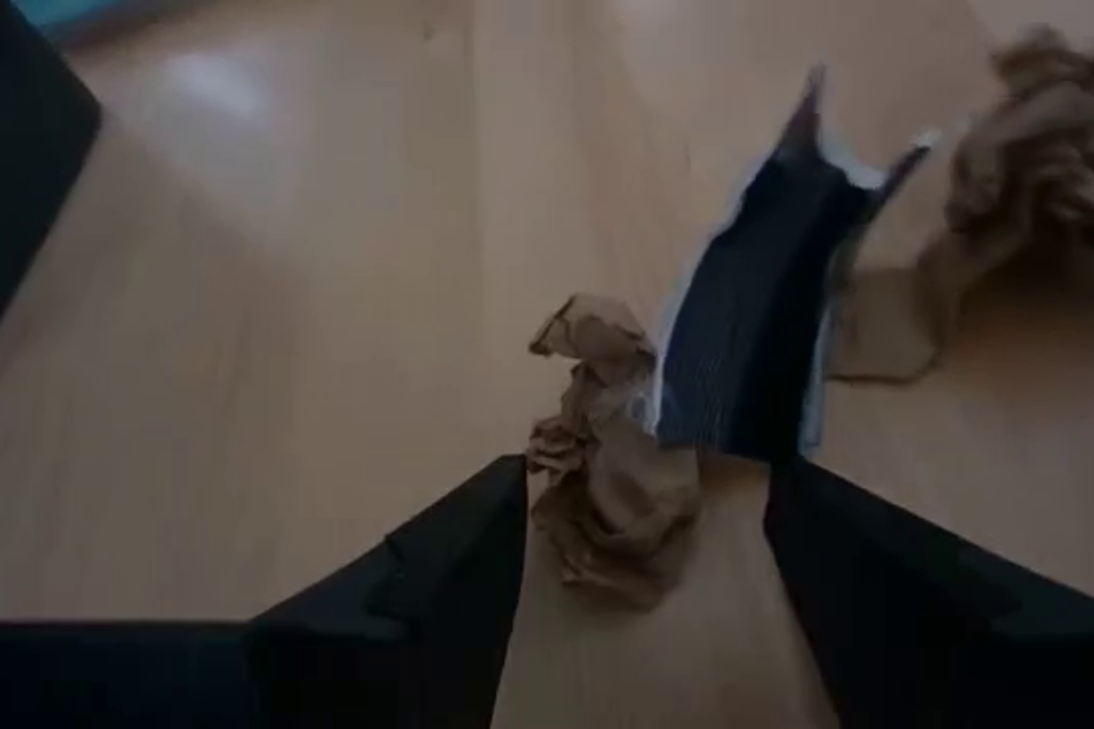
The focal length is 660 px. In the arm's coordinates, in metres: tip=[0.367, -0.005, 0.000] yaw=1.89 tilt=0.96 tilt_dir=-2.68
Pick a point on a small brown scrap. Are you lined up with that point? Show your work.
Small brown scrap: at (604, 456)
Where the gripper would land if it went straight down: (658, 484)
Error right in the picture ≈ -0.007 m
Error up in the picture ≈ 0.001 m
Picture right, in the arm's axes = (cos(yaw), sin(yaw)) = (cos(1.89), sin(1.89)) = (-0.314, 0.949)
Picture up, in the arm's axes = (-sin(yaw), cos(yaw)) = (-0.949, -0.314)
Move = error right · picture right + error up · picture up = -0.007 · (-0.314, 0.949) + 0.001 · (-0.949, -0.314) = (0.001, -0.007) m
Target = tip + move = (0.367, -0.005) + (0.001, -0.007) = (0.368, -0.012) m
Distance to move = √(0.001² + (-0.007)²) = 0.007 m
Lined up (within 0.02 m)? 0.007 < 0.02, so yes
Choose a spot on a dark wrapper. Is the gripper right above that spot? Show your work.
Dark wrapper: at (758, 333)
Where the gripper would land if it went straight down: (658, 484)
Error right in the picture ≈ 0.019 m
Error up in the picture ≈ 0.019 m
Picture right, in the arm's axes = (cos(yaw), sin(yaw)) = (cos(1.89), sin(1.89)) = (-0.314, 0.949)
Picture up, in the arm's axes = (-sin(yaw), cos(yaw)) = (-0.949, -0.314)
Move = error right · picture right + error up · picture up = 0.019 · (-0.314, 0.949) + 0.019 · (-0.949, -0.314) = (-0.024, 0.012) m
Target = tip + move = (0.367, -0.005) + (-0.024, 0.012) = (0.343, 0.007) m
Distance to move = √((-0.024)² + 0.012²) = 0.027 m
Lined up (within 0.02 m)? 0.027 ≥ 0.02, so no
